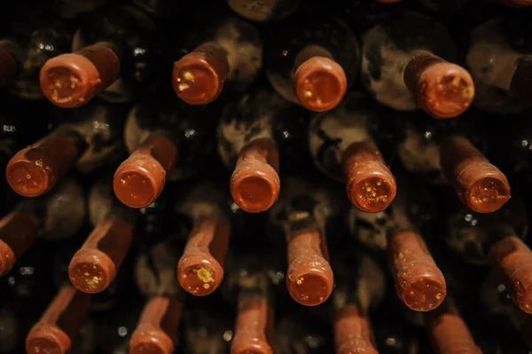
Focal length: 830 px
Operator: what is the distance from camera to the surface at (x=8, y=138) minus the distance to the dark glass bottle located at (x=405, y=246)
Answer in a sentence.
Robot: The gap is 7.4 cm.
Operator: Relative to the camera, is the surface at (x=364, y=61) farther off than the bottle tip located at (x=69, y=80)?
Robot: yes
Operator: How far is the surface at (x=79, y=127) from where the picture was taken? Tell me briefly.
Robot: Roughly 54.5 cm.
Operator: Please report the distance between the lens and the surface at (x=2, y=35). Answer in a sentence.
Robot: It's roughly 54.3 cm from the lens.
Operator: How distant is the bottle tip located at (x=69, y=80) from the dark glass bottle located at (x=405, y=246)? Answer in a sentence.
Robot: They're about 21.1 cm apart.
